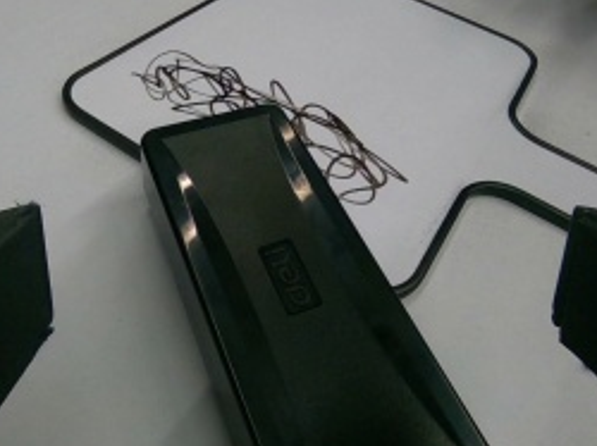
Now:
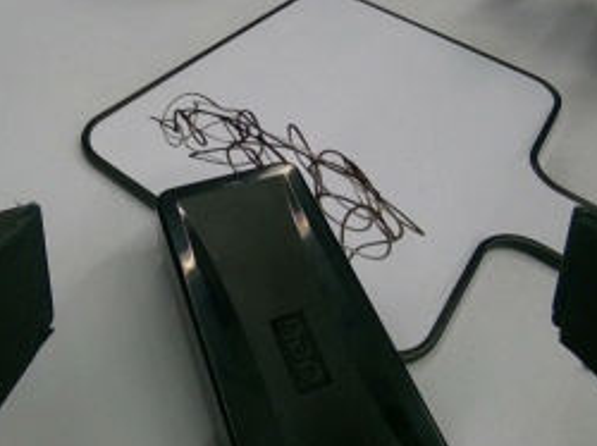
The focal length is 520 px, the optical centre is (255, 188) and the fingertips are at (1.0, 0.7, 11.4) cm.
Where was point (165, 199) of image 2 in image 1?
[149, 138]
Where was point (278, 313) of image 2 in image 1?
[266, 242]
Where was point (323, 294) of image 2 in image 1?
[311, 224]
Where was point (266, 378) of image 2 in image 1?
[256, 301]
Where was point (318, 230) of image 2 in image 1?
[305, 166]
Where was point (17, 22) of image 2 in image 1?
out of view
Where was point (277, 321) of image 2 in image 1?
[265, 249]
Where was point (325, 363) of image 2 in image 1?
[315, 288]
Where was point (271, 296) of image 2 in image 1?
[259, 226]
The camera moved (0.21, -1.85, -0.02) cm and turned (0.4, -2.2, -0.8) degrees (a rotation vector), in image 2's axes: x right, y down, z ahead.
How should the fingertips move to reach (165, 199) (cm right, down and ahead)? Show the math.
Match in image 1: (149, 138)
Lens distortion: small
Without the rotation = (149, 138) rotated by (-0.4, 2.2, 0.8) degrees = (170, 141)
Shift in y = 141 - 199 = -58 px
Pixels from centre = 141 - 188 = -47 px
Depth = (focal length · move down - pixels from centre · move ahead) / shift = (520 · (-1.85) - (-47) · (-0.02)) / (-58) = (-962 - 0.94) / (-58) = -962.94 / (-58) = 16.6 cm
Right of the camera = (x - centre x) · depth / focal length = (165 - 255) · 16.6 / 520 = -2.9 cm
Down from the camera = (y - centre y) · depth / focal length = (199 - 188) · 16.6 / 520 = 0.4 cm
Offset = (right, down, depth) - fingertips = (-2.9, 0.4, 16.6) - (1.0, 0.7, 11.4) = (-3.9, -0.3, 5.2) cm
Between the fingers? no
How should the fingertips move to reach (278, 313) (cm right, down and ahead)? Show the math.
Match in image 1: (266, 242)
Lens distortion: small
Without the rotation = (266, 242) rotated by (-0.4, 2.2, 0.8) degrees = (285, 246)
Shift in y = 246 - 313 = -67 px
Pixels from centre = 246 - 188 = 58 px
Depth = (focal length · move down - pixels from centre · move ahead) / shift = (520 · (-1.85) - 58 · (-0.02)) / (-67) = (-962 - (-1.16)) / (-67) = -960.84 / (-67) = 14.3 cm
Right of the camera = (x - centre x) · depth / focal length = (278 - 255) · 14.3 / 520 = 0.6 cm
Down from the camera = (y - centre y) · depth / focal length = (313 - 188) · 14.3 / 520 = 3.4 cm
Offset = (right, down, depth) - fingertips = (0.6, 3.4, 14.3) - (1.0, 0.7, 11.4) = (-0.4, 2.7, 2.9) cm
Between the fingers? no
